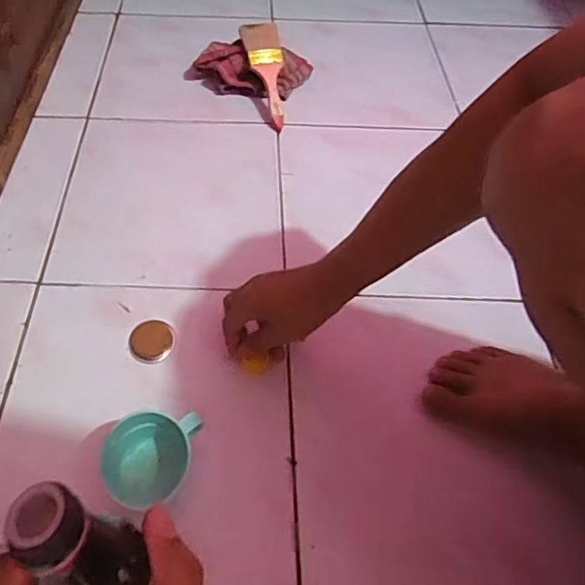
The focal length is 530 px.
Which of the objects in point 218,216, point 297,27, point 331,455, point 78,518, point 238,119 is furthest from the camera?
point 297,27

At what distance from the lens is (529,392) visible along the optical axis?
59.6cm

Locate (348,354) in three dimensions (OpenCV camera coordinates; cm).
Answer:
(5.8, 6.1, 63.0)

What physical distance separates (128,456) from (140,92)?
57.5cm

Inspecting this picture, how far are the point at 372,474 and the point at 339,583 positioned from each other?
9.7cm

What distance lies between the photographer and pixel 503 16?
3.384 feet

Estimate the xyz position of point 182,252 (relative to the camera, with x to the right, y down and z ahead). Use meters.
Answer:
(-0.142, -0.055, 0.673)

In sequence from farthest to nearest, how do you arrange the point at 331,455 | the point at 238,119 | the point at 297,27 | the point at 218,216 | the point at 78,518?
1. the point at 297,27
2. the point at 238,119
3. the point at 218,216
4. the point at 331,455
5. the point at 78,518

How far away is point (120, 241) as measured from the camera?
671 mm

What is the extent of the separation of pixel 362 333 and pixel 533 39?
2.400 feet

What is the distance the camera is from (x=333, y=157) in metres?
0.789

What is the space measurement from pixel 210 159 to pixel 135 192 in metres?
0.122

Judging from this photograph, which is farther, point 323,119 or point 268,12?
point 268,12

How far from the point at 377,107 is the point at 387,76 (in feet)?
0.264

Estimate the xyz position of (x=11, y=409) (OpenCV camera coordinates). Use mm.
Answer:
(-296, 118, 563)

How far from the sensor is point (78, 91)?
0.831 m

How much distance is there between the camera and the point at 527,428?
1.975 feet

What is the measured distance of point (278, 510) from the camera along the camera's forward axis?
562 mm

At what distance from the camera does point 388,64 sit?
904 mm

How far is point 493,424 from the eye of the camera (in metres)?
0.605

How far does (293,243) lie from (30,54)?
1.668 feet

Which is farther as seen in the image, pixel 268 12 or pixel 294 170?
pixel 268 12
